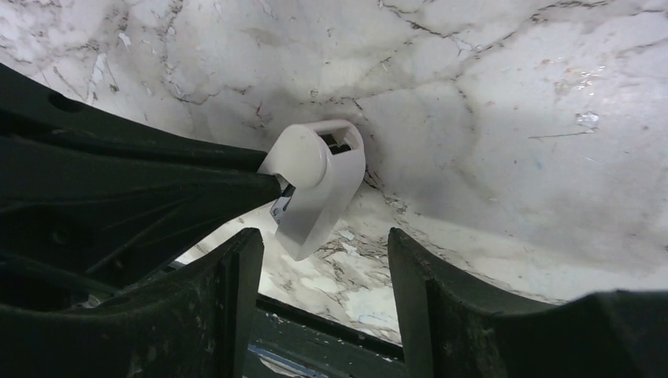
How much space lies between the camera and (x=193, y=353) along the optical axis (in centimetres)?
7.8

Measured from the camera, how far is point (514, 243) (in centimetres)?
15.0

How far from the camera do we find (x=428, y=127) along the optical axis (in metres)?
0.138

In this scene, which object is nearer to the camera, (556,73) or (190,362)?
(190,362)

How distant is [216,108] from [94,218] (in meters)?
0.081

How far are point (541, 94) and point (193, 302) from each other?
0.408 feet

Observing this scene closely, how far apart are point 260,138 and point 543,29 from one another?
128mm

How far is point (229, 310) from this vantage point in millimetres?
103

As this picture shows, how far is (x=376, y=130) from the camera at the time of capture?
148mm

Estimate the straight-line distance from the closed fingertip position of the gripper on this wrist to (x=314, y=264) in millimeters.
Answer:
71

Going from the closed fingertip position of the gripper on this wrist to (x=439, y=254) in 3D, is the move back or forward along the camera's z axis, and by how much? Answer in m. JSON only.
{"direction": "forward", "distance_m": 0.021}

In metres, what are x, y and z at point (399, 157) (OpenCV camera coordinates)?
(0.028, -0.014, 0.151)

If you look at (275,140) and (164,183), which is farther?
(275,140)

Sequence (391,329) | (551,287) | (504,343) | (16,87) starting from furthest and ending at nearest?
(391,329) → (551,287) → (16,87) → (504,343)

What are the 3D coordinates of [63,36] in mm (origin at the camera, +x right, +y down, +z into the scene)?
(-159, -90, 197)

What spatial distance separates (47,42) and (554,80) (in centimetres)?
27.0

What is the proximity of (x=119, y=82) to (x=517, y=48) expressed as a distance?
0.678 feet

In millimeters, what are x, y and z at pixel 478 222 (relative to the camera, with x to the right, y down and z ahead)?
(63, 14, 152)

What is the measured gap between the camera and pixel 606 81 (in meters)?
0.107

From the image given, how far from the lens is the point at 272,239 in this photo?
0.218 meters

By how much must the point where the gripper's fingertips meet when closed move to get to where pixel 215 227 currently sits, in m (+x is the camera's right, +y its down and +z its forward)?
(-0.049, -0.002, 0.003)

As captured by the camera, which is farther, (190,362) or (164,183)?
(164,183)

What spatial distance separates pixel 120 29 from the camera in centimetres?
17.7

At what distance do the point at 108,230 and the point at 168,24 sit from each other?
101mm

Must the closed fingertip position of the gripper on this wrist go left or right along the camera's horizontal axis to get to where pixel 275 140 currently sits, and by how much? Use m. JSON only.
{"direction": "left", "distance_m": 0.026}

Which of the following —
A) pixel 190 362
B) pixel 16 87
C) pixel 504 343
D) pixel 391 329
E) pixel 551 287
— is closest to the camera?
pixel 504 343

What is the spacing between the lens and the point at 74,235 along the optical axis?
12.1cm
